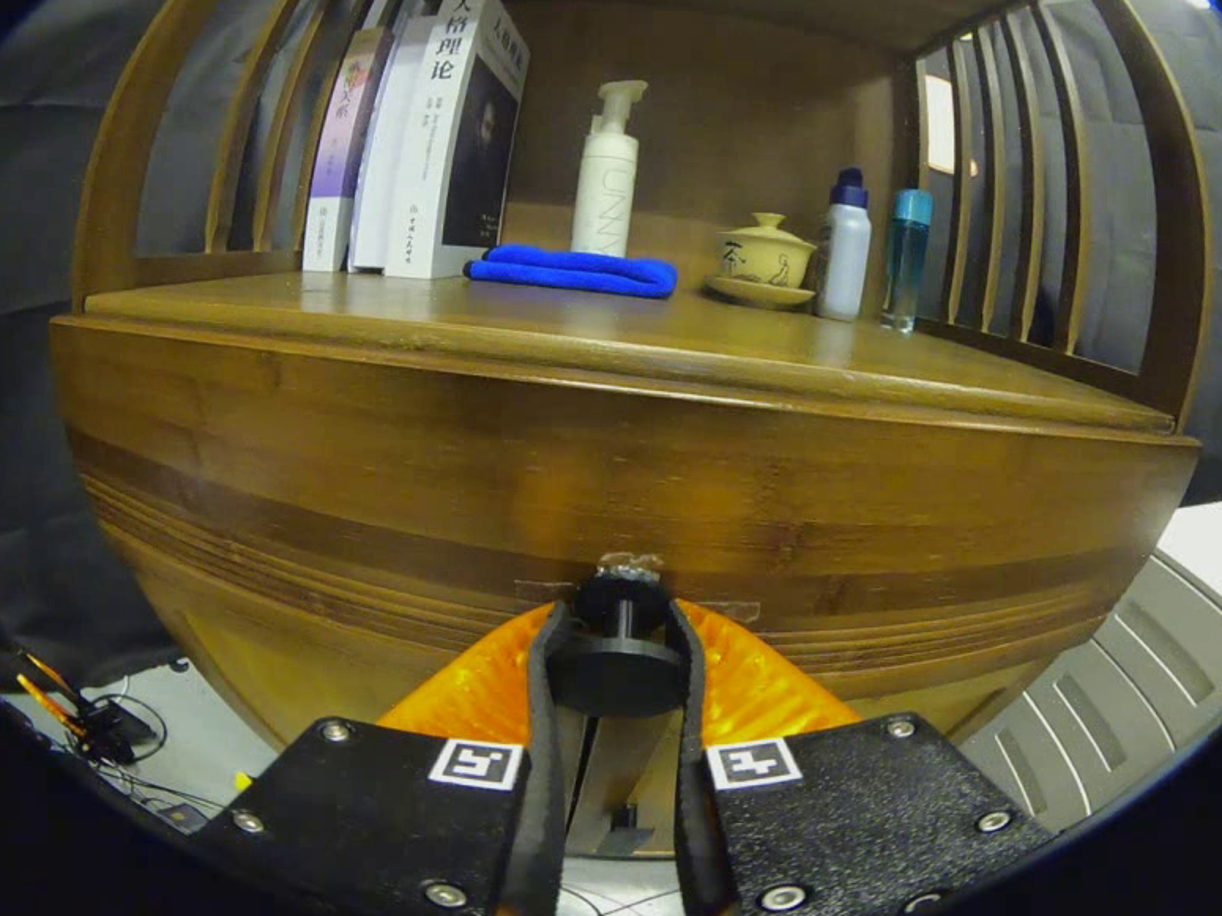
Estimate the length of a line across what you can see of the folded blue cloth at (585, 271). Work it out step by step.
Real size ≈ 13.8 cm
Endpoints: (471, 260), (677, 281)
Size in pixels = sqrt((677 - 471)^2 + (281 - 260)^2) = 207 px
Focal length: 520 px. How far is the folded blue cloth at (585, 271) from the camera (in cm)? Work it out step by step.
Depth = focal length * real size / size in pixels = 520 * 13.8 / 207 = 34.7 cm
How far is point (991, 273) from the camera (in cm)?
30.5
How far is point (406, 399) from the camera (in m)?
0.14
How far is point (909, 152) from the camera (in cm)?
40.9
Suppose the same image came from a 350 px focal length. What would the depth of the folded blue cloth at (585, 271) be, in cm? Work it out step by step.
Depth = focal length * real size / size in pixels = 350 * 13.8 / 207 = 23.3 cm
